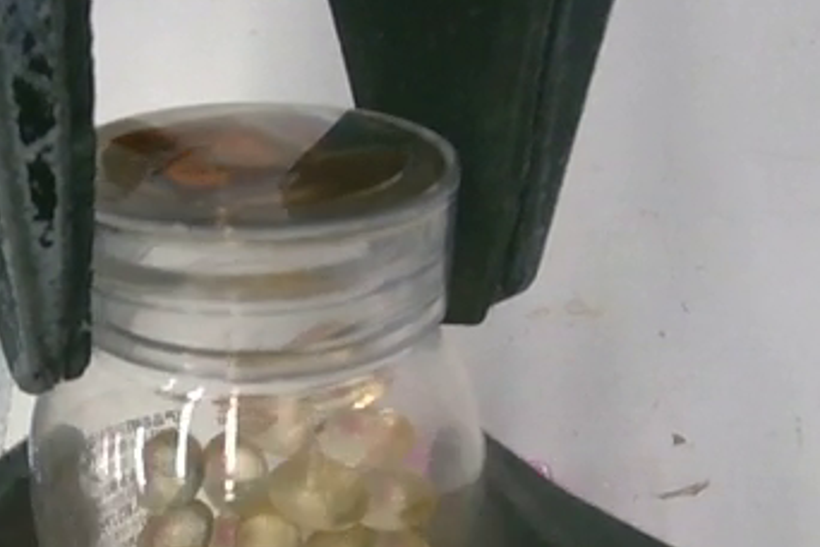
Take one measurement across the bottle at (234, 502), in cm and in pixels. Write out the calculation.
Physical size ≈ 4.7 cm
Edges: (34, 502), (471, 502)
Size in the image = 471 - 34 = 437 px
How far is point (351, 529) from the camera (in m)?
0.09
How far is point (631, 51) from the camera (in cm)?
34.0
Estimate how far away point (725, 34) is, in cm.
33.5
